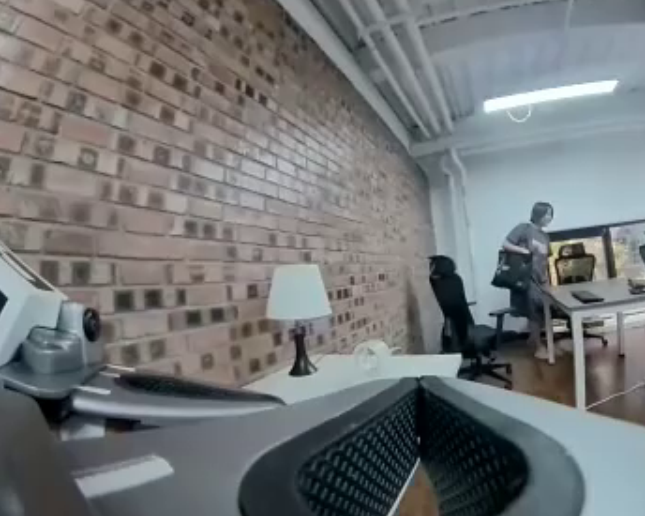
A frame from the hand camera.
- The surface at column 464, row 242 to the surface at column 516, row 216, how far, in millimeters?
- They're about 713 mm apart.
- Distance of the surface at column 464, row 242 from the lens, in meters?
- Roughly 2.988 m from the viewpoint.
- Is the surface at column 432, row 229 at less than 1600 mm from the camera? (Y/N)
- N.
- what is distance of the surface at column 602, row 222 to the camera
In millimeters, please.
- About 2136 mm.
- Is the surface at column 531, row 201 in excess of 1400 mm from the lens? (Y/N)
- Y.
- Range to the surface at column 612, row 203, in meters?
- Depth: 2.061 m.
